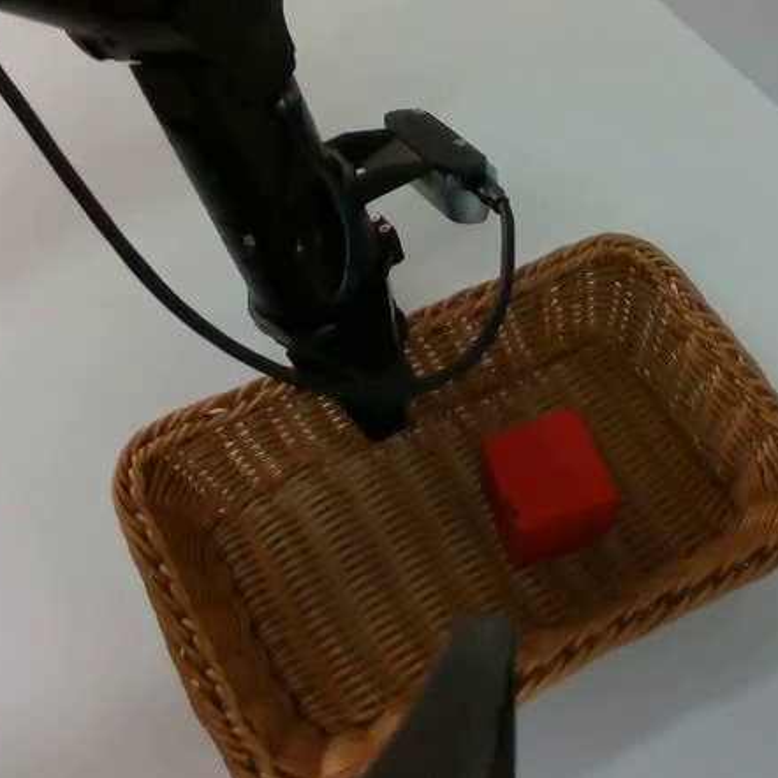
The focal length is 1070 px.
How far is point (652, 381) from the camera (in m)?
0.570
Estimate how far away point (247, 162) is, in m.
0.379
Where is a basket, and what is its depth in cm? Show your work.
Position in the image: (310, 557)
Edges: (168, 643), (751, 362)
Apparent size = sqrt((751 - 168)^2 + (643 - 362)^2) = 647 px
Real size: about 29.3 cm
Distance from the camera = focal length * real size / apparent size = 1070 * 29.3 / 647 = 48.5 cm
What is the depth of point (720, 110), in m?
0.689
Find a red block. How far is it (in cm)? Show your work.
Position in the image: (550, 486)
Edges: (530, 422), (570, 550)
Apparent size = sqrt((570 - 530)^2 + (550 - 422)^2) = 134 px
Real size: about 6.5 cm
Distance from the camera = focal length * real size / apparent size = 1070 * 6.5 / 134 = 51.9 cm
